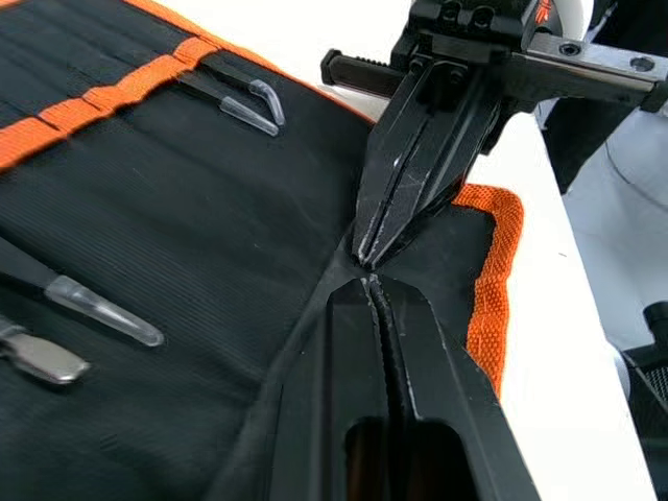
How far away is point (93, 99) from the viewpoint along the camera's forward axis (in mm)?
132

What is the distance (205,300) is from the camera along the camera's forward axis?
0.097 metres

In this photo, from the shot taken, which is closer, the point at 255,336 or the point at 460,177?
the point at 255,336

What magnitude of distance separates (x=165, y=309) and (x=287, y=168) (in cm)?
6.7

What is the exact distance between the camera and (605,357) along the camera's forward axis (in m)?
0.127

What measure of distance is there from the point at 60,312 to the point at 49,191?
0.037m

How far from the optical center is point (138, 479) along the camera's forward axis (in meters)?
0.074

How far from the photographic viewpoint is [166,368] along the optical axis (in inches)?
3.37

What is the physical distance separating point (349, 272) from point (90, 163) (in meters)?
0.079

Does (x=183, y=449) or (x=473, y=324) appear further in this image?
(x=473, y=324)

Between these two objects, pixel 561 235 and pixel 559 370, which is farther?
pixel 561 235

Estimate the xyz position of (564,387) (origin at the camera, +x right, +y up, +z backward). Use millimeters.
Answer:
(65, -39, -115)

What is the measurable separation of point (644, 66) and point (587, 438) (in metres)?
0.109

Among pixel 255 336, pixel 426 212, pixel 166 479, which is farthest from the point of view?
pixel 426 212

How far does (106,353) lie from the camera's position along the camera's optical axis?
0.277 ft

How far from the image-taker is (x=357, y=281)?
0.092 m

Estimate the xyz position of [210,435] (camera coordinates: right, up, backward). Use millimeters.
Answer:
(-24, -37, -80)

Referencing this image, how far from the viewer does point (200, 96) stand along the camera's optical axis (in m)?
0.155

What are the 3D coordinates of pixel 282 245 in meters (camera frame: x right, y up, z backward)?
(-0.014, 0.001, -0.116)

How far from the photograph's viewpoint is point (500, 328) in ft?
0.361

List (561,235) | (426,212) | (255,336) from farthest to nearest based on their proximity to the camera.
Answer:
(561,235)
(426,212)
(255,336)

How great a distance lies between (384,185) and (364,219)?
1.1cm

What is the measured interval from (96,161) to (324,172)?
2.75 inches
